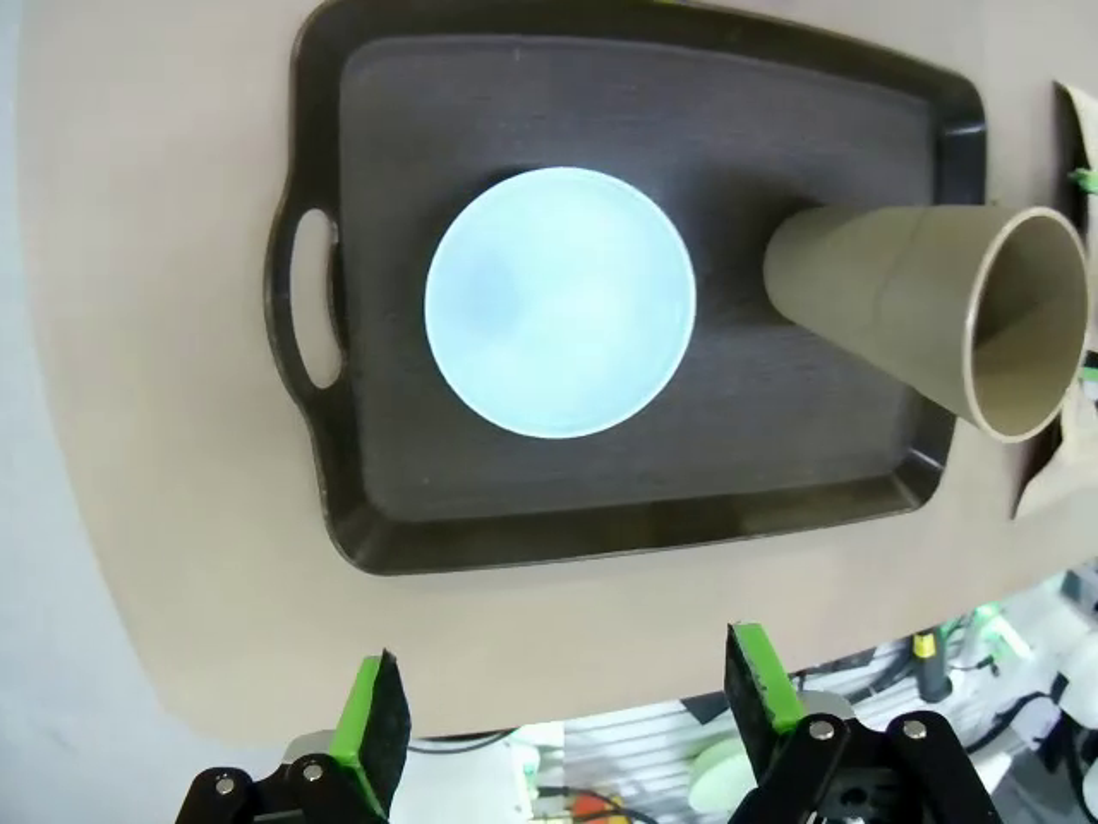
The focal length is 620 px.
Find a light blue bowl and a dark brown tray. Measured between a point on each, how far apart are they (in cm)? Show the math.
Light blue bowl: at (561, 301), depth ≈ 29.7 cm
Dark brown tray: at (742, 121), depth ≈ 30.3 cm
Offset in the image plane ≈ 14.7 cm
Depth offset = 30.3 - 29.7 = 0.6 cm
Total distance = sqrt(offset in the image plane^2 + depth offset^2) = sqrt(14.7^2 + 0.6^2) = 14.7 cm
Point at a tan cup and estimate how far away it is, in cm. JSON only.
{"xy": [963, 299], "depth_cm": 18.3}
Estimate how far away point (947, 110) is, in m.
0.324
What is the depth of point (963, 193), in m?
0.354
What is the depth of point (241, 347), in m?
0.290
